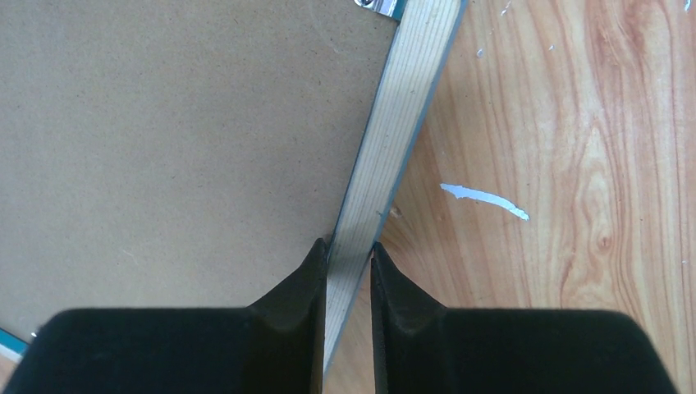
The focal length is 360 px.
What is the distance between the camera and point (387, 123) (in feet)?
0.398

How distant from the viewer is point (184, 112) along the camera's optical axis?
0.153 meters

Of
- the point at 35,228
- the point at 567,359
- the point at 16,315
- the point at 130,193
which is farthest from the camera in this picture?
the point at 16,315

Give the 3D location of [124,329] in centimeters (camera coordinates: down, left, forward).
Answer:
(1.2, 2.2, 3.4)

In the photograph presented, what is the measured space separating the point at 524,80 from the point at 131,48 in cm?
15.4

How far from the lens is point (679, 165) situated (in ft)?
0.359

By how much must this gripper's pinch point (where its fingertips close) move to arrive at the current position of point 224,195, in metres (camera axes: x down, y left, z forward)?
(-0.021, 0.060, 0.017)

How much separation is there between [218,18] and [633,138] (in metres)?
0.150

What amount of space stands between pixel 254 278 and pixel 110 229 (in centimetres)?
9.5

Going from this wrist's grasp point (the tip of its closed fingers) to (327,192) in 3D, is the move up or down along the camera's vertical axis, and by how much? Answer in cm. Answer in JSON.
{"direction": "up", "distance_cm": 2.2}

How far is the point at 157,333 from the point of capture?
3.3 centimetres

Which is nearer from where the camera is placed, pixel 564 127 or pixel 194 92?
pixel 564 127

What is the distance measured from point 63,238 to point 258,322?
24.8 centimetres

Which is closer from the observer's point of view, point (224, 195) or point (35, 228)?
point (224, 195)

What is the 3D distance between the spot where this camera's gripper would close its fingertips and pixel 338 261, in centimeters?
1.1

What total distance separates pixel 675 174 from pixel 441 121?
0.246 ft

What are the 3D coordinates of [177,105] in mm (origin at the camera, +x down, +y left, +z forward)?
(-41, 76, 152)

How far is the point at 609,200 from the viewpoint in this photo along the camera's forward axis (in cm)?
11.9

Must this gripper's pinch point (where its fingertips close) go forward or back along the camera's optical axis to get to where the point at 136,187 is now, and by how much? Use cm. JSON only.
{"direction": "forward", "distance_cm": 3.4}

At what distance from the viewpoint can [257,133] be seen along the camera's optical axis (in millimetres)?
147

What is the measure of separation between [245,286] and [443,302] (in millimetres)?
103

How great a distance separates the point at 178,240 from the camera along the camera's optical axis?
191 mm

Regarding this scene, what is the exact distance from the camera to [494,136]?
0.122 metres

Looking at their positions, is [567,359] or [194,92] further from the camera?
[194,92]

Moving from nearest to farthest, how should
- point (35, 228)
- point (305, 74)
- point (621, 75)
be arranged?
point (621, 75) < point (305, 74) < point (35, 228)

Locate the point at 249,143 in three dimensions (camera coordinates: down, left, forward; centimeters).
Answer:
(-2.4, 4.5, 15.0)

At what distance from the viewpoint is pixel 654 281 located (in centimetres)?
12.5
